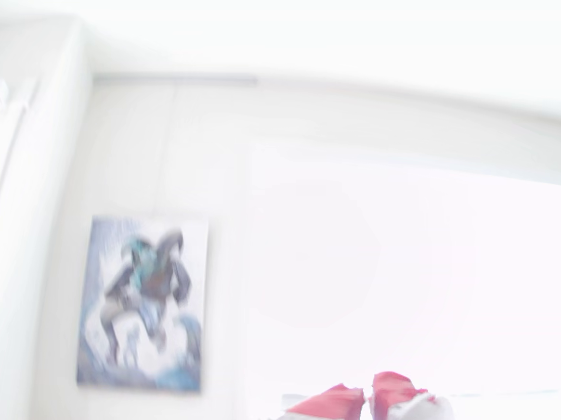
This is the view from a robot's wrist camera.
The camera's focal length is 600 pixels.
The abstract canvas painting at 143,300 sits 66.1 inches from the camera.
